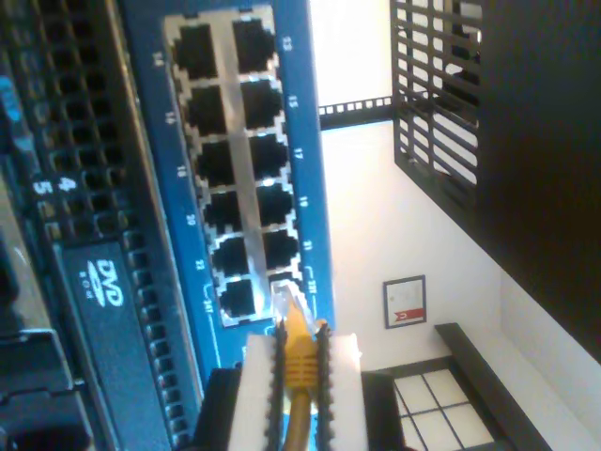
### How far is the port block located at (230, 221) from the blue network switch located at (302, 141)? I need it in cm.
Best guess: 3.0 cm.

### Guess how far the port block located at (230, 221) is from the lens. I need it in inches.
Its depth is about 6.2 in.

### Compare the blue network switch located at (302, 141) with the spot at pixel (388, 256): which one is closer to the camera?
The blue network switch located at (302, 141) is nearer.

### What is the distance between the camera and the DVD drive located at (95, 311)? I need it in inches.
It's 5.8 in away.

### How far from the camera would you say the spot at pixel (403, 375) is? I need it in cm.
Roughly 549.9 cm.

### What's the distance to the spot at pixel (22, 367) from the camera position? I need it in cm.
Roughly 14.9 cm from the viewpoint.

